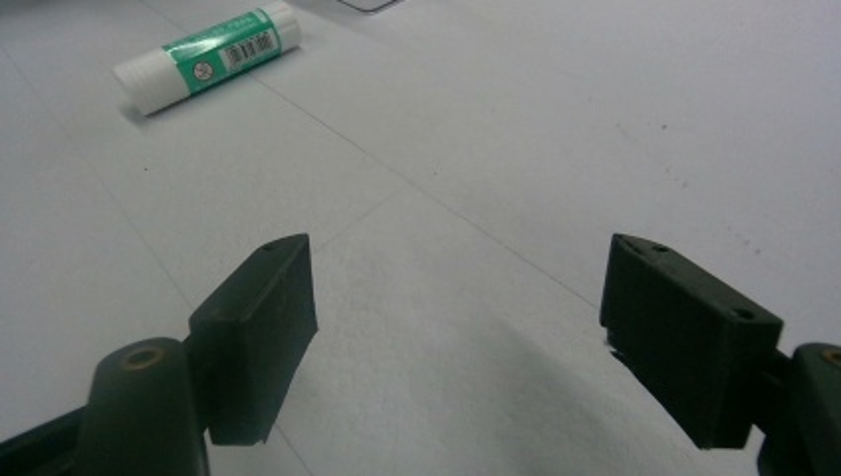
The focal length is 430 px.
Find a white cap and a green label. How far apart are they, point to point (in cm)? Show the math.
White cap: pixel (147, 74), depth ≈ 20.8 cm
Green label: pixel (215, 54), depth ≈ 22.0 cm
Offset in the image plane ≈ 3.1 cm
Depth offset = 22.0 - 20.8 = 1.2 cm
Straight-line distance = √(offset in the image plane² + depth offset²) = √(3.1² + 1.2²) = 3.3 cm
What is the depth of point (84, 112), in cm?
22.8
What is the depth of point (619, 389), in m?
0.122
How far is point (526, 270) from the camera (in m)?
0.148
